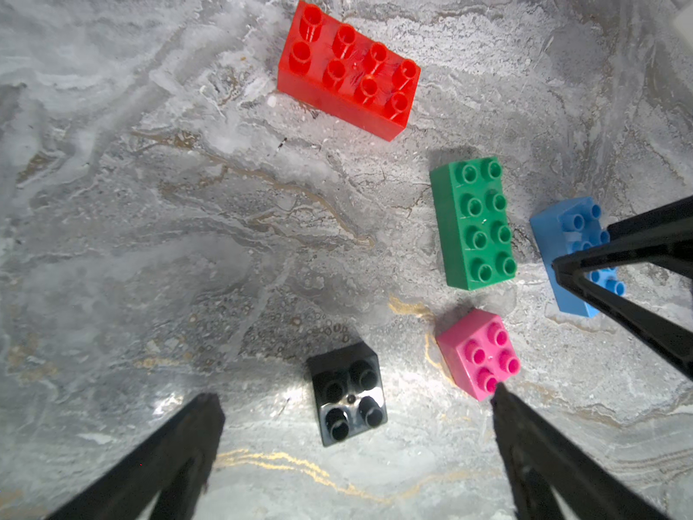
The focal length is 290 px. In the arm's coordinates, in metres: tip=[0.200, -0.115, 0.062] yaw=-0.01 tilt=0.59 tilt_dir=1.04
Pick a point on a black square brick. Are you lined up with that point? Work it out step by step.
Black square brick: pixel (346, 392)
Where the gripper would land: (334, 374)
Error right in the image ≈ 0.005 m
Error up in the image ≈ -0.008 m
Image right, in the arm's axes = (cos(yaw), sin(yaw)) = (cos(-0.01), sin(-0.01)) = (1.000, -0.010)
Image up, in the arm's axes = (-sin(yaw), cos(yaw)) = (0.010, 1.000)
Move = error right * image right + error up * image up = 0.005 * (1.000, -0.010) + (-0.008) * (0.010, 1.000) = (0.005, -0.008) m
Goal = tip + move = (0.200, -0.115) + (0.005, -0.008) = (0.205, -0.123) m
Length of the move = sqrt(0.005^2 + (-0.008)^2) = 0.009 m
Lined up (within 0.02 m)? 0.009 < 0.02, so yes
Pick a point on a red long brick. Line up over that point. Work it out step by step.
Red long brick: pixel (346, 67)
Where the gripper would land: (334, 374)
Error right in the image ≈ 0.007 m
Error up in the image ≈ 0.130 m
Image right, in the arm's axes = (cos(yaw), sin(yaw)) = (cos(-0.01), sin(-0.01)) = (1.000, -0.010)
Image up, in the arm's axes = (-sin(yaw), cos(yaw)) = (0.010, 1.000)
Move = error right * image right + error up * image up = 0.007 * (1.000, -0.010) + 0.130 * (0.010, 1.000) = (0.008, 0.130) m
Goal = tip + move = (0.200, -0.115) + (0.008, 0.130) = (0.208, 0.015) m
Length of the move = sqrt(0.008^2 + 0.130^2) = 0.130 m
Lined up before moving (within 0.02 m)? 0.130 >= 0.02, so no
